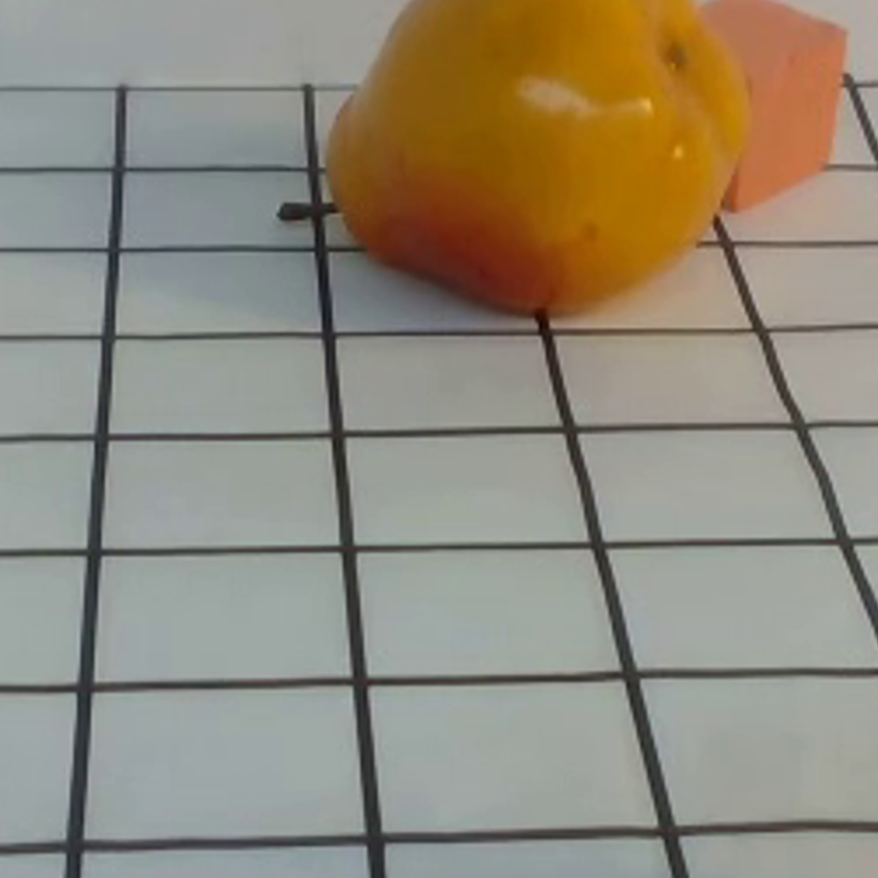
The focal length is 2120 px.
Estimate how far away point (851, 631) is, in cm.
40.1
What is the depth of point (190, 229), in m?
0.513
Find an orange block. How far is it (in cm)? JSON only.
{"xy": [788, 47], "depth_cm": 51.7}
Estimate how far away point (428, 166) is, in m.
0.461
